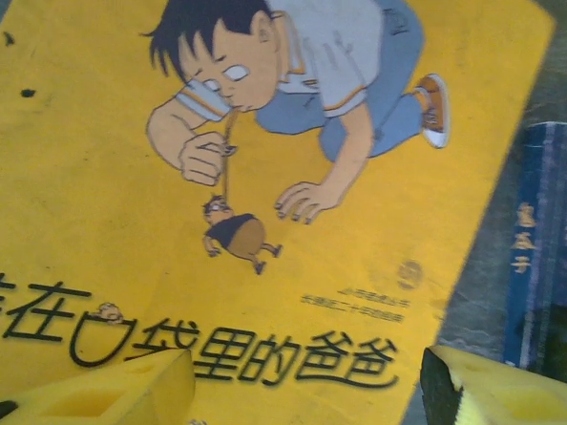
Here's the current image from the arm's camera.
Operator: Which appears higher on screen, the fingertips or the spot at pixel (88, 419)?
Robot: the fingertips
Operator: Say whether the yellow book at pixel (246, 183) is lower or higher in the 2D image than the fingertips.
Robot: higher
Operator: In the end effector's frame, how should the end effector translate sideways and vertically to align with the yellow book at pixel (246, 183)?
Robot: left by 1.7 cm; up by 3.8 cm
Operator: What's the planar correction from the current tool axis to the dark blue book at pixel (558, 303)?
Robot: right by 10.6 cm; down by 2.4 cm
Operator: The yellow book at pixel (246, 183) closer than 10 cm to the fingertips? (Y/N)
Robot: Y
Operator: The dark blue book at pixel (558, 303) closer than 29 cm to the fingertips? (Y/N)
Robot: Y
